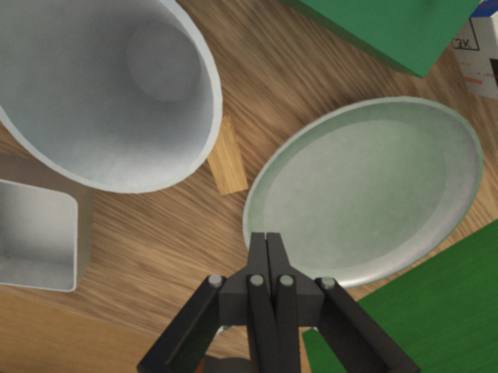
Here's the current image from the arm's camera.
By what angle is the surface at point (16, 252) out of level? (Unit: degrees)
0°
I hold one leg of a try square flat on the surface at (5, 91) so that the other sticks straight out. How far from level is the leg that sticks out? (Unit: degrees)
7°
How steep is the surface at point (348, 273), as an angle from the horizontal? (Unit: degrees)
21°
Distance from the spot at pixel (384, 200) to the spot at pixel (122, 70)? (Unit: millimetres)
245 millimeters
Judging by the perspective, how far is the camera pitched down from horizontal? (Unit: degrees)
57°
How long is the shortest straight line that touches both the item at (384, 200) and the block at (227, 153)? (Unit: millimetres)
7 millimeters
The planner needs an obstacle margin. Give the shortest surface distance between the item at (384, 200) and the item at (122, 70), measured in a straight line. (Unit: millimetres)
67 millimeters
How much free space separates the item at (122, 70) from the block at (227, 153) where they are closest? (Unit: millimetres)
15 millimeters
